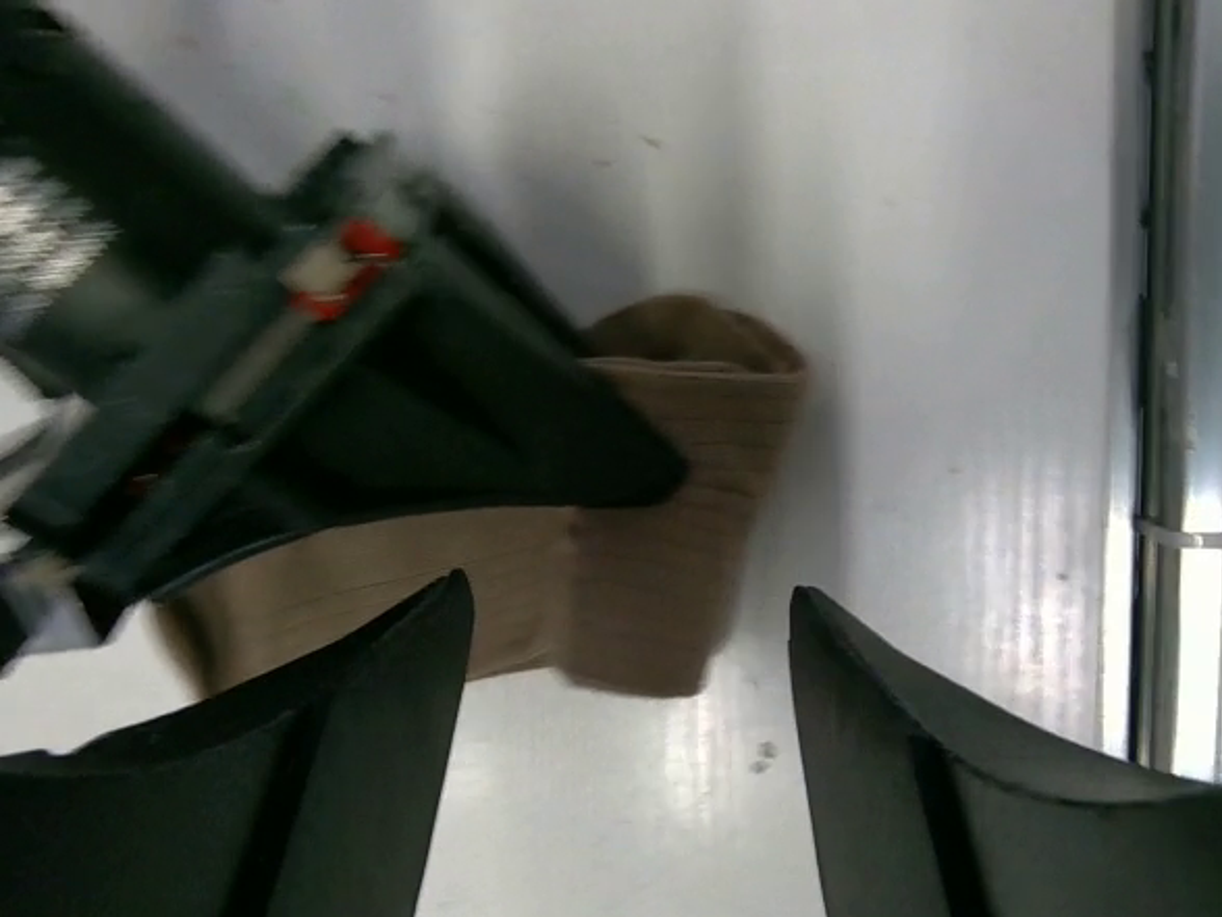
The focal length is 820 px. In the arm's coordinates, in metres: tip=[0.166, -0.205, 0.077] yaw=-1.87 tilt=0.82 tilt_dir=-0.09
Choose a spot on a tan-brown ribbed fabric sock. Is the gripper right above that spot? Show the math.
Tan-brown ribbed fabric sock: at (616, 597)
Where the gripper would land: (673, 570)
Error right in the picture ≈ -0.013 m
Error up in the picture ≈ -0.006 m
Picture right, in the arm's axes = (cos(yaw), sin(yaw)) = (cos(-1.87), sin(-1.87)) = (-0.295, -0.956)
Picture up, in the arm's axes = (-sin(yaw), cos(yaw)) = (0.956, -0.295)
Move = error right × picture right + error up × picture up = -0.013 × (-0.295, -0.956) + (-0.006) × (0.956, -0.295) = (-0.002, 0.014) m
Goal = tip + move = (0.166, -0.205) + (-0.002, 0.014) = (0.164, -0.191) m
Distance to move = √((-0.002)² + 0.014²) = 0.014 m
Lined up (within 0.02 m)? 0.014 < 0.02, so yes
